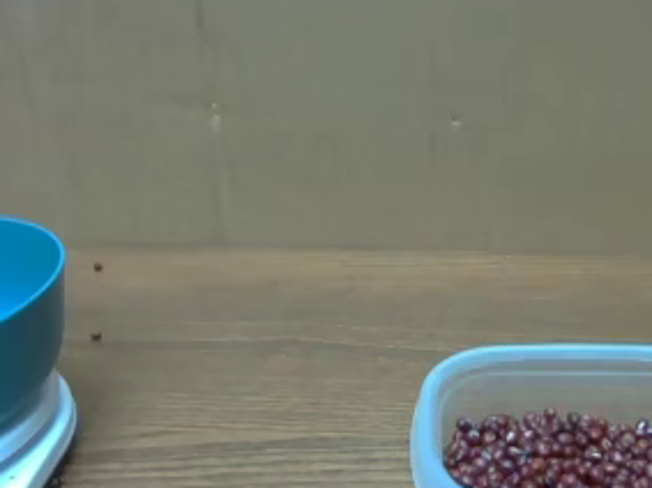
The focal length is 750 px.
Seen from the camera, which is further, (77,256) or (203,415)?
(77,256)

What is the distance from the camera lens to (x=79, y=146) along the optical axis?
2.080ft

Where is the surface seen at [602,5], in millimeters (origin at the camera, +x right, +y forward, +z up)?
(202, 530, 174)

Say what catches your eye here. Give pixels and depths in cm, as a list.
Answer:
- brown cardboard wall [484, 44]: 55.4 cm
- beans [597, 463]: 30.6 cm

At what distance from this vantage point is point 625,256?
0.60 m

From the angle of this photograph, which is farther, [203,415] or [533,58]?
[533,58]

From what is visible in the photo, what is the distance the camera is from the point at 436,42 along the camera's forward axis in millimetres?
559

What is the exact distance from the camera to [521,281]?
564 mm

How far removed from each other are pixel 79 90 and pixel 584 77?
39.2 centimetres

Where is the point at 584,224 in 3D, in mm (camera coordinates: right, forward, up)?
(213, 598, 16)

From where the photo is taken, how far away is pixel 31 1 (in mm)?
592

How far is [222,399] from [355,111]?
0.843 feet

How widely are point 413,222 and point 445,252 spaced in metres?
0.04

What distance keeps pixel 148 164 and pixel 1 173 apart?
12.6 cm

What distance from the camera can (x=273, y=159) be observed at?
0.61 metres

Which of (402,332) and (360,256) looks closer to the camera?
(402,332)

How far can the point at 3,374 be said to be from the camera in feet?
1.12

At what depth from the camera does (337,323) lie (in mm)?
521
